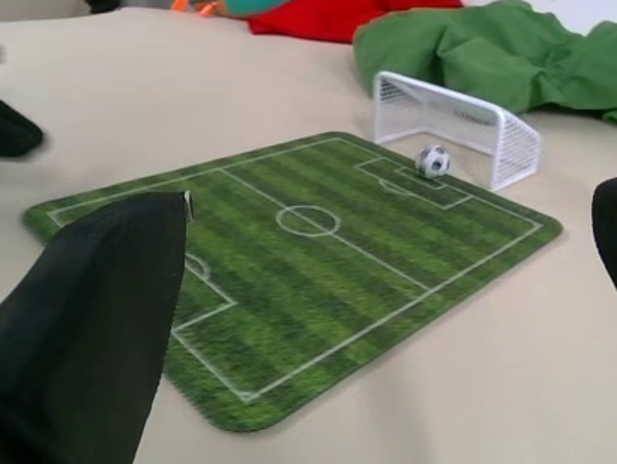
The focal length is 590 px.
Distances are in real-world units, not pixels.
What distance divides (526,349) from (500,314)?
2.4 centimetres

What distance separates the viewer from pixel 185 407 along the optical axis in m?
0.212

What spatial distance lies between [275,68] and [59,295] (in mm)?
606

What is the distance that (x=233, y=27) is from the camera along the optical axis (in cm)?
85.2

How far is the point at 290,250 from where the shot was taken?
0.303 meters

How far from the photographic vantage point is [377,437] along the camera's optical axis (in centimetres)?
20.1

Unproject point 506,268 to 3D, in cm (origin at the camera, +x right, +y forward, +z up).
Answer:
(10.0, 29.3, -1.8)

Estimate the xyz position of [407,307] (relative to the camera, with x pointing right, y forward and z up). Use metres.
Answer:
(0.044, 0.262, -0.033)

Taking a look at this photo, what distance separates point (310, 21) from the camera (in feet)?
2.677

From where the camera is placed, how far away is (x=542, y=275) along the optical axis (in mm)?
290

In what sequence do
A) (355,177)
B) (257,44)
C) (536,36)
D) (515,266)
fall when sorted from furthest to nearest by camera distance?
(257,44), (536,36), (355,177), (515,266)

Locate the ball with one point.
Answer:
[434,162]

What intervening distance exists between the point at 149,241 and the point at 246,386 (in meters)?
0.140

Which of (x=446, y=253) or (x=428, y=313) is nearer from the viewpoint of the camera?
(x=428, y=313)

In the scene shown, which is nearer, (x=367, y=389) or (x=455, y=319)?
(x=367, y=389)

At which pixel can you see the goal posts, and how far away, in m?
[455,122], 0.432 m

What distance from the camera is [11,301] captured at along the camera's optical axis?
7.0cm

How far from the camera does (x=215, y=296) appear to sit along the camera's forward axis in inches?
10.49

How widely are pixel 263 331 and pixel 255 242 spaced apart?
72 millimetres
